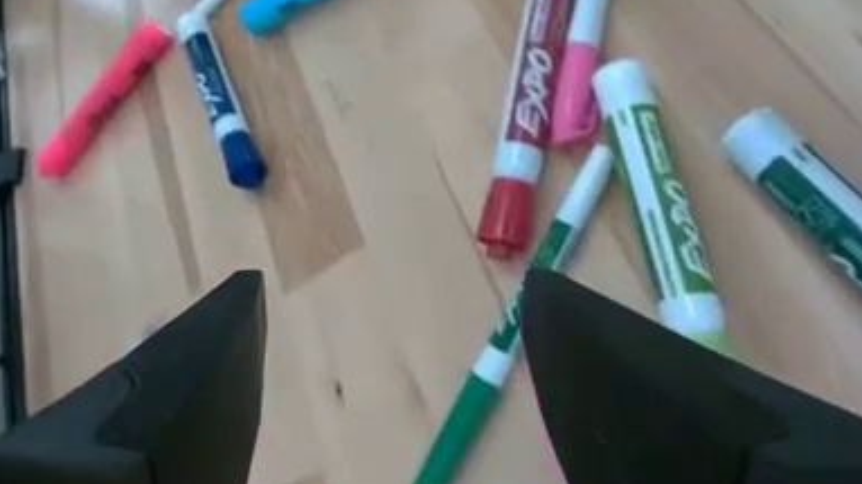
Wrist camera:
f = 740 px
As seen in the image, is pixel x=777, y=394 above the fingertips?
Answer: No
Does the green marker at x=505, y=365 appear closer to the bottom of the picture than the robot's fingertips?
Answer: Yes
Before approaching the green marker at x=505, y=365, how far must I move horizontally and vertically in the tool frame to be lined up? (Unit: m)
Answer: Right: 0.049 metres, down: 0.091 metres
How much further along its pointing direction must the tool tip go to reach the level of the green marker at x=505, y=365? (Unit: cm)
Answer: 11.0 centimetres
